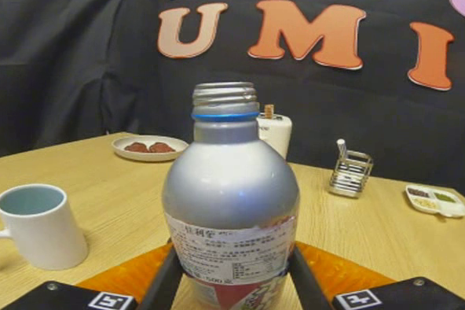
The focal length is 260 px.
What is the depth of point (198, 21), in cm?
76.1
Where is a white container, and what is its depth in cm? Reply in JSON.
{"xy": [277, 132], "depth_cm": 49.5}
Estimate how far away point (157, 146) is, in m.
0.602
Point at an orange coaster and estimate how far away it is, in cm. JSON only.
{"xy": [122, 274], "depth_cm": 10.5}
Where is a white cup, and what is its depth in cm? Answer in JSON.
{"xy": [40, 226], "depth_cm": 15.8}
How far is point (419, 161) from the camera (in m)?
0.643
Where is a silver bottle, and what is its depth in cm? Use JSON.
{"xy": [230, 193], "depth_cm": 9.6}
